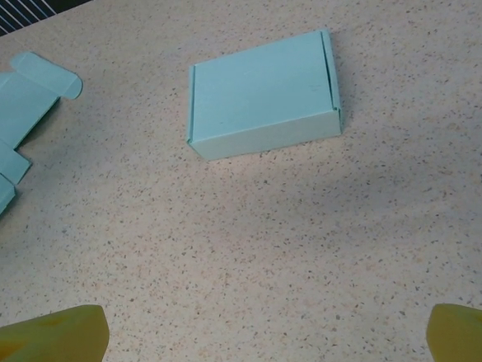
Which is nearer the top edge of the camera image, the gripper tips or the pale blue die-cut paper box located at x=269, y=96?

The pale blue die-cut paper box located at x=269, y=96

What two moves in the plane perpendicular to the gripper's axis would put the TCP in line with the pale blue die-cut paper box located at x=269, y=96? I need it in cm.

0.5 cm right; 2.5 cm up

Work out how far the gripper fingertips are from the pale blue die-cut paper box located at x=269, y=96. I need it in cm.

Roughly 25.9 cm

